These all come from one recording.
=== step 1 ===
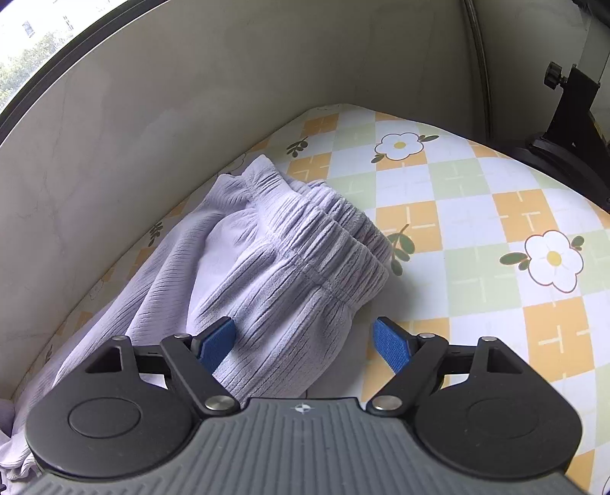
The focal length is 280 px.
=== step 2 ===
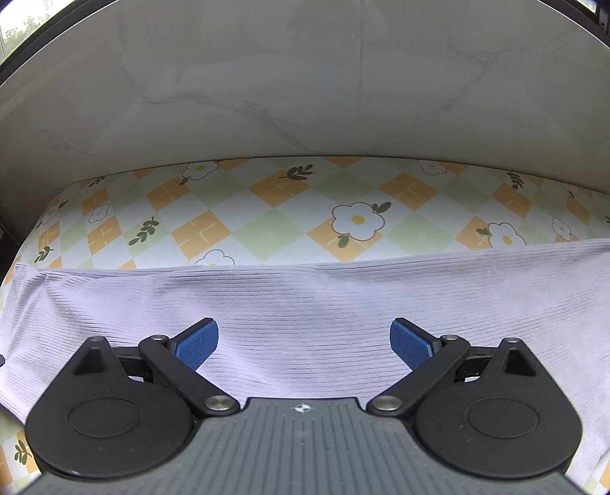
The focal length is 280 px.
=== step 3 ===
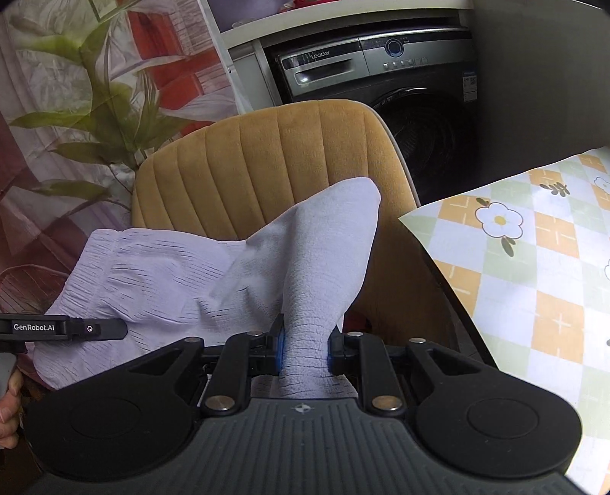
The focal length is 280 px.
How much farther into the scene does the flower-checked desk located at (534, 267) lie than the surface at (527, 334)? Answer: 29mm
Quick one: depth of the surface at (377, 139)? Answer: 291mm
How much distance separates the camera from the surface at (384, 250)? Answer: 305mm
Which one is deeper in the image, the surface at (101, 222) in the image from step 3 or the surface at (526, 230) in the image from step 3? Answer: the surface at (101, 222) in the image from step 3
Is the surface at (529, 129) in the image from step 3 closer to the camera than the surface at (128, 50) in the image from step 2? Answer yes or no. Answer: no
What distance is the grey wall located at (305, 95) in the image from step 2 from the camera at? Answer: 297mm
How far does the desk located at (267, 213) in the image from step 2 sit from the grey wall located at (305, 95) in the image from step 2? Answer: 147mm
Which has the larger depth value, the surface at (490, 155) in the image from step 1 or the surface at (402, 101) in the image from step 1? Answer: the surface at (402, 101) in the image from step 1
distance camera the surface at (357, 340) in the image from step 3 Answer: 96mm
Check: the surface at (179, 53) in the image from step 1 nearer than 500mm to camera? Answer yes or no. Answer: yes
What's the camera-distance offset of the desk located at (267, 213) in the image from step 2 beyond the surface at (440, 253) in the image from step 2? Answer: 71mm
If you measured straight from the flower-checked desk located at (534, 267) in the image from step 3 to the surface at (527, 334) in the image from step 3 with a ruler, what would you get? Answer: 65mm
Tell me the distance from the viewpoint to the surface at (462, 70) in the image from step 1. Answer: 567mm
